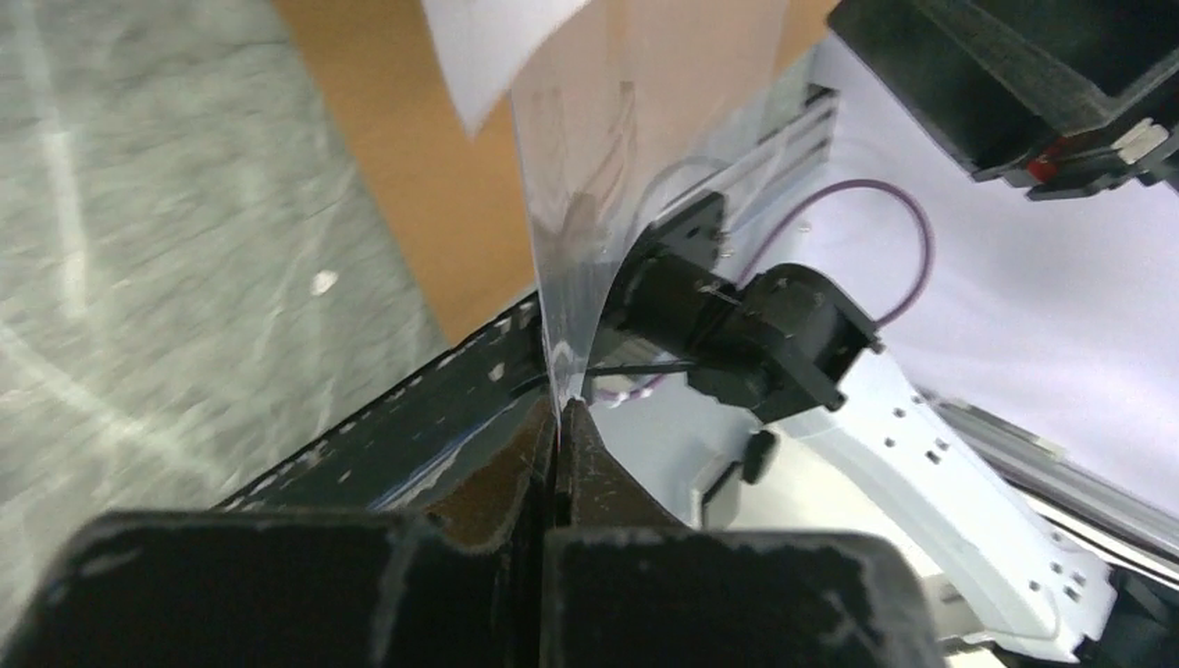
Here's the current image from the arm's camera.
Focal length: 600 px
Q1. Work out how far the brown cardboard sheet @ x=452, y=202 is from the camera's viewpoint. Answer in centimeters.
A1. 27.2 centimeters

